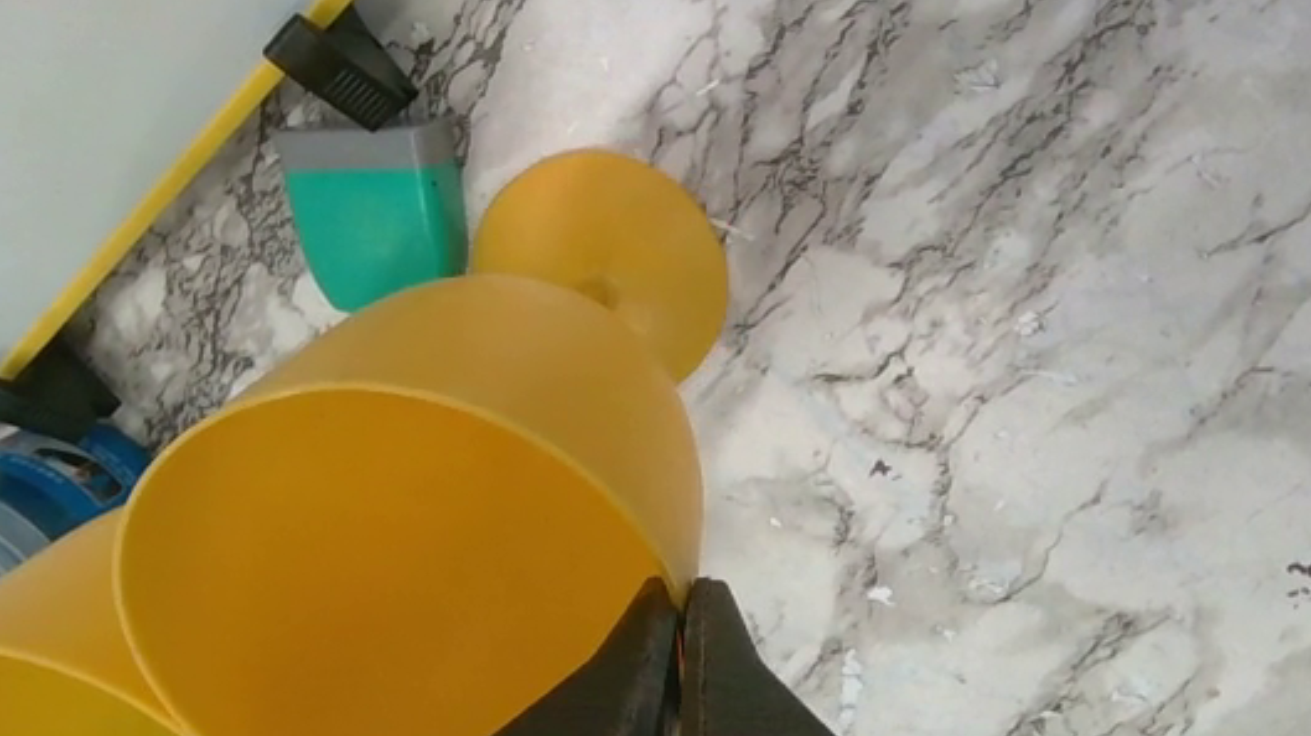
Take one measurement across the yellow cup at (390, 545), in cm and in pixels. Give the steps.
True span ≈ 9.5 cm
Edges: (166, 703), (655, 360)
Apparent span = √((655 - 166)² + (703 - 360)²) = 597 px
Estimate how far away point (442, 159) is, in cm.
26.3
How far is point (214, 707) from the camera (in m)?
0.15
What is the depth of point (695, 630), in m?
0.12
